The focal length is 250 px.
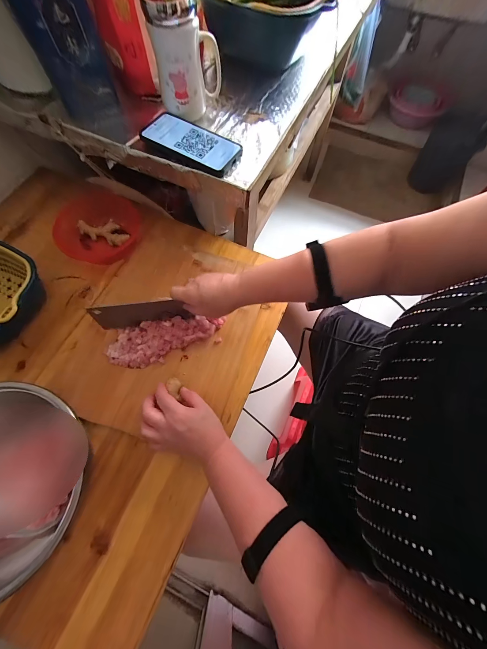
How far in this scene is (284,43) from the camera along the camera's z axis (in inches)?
19.31

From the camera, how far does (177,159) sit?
41.9 cm

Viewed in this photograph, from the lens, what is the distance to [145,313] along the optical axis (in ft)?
1.464

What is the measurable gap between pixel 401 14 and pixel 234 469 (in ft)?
6.351

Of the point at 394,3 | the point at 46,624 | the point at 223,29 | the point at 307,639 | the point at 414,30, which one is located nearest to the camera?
the point at 307,639

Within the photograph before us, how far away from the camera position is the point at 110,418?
1.397 ft

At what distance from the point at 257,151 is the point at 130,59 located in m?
0.273

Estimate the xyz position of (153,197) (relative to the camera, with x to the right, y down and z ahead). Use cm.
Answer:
(-27.7, -39.1, 77.8)

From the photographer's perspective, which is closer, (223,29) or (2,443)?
(2,443)

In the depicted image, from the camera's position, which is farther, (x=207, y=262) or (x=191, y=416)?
(x=207, y=262)

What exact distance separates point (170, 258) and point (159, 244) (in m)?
0.040

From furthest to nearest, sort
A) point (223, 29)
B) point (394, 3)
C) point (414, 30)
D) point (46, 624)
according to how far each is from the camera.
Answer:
point (414, 30) > point (394, 3) > point (223, 29) > point (46, 624)

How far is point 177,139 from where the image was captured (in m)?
0.425

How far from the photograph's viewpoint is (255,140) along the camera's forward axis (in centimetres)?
45.4

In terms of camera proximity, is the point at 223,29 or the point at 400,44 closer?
the point at 223,29

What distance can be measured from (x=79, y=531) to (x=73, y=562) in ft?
0.127

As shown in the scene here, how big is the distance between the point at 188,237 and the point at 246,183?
23.4 centimetres

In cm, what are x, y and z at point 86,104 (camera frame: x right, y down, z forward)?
(-27.6, -38.8, 44.6)

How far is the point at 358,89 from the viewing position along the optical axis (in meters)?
1.203

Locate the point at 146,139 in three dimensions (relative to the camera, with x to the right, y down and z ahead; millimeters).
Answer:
(-162, -309, 422)

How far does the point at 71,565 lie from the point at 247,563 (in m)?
0.287

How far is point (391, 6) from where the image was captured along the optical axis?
1123 millimetres

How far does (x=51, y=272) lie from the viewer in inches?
21.79
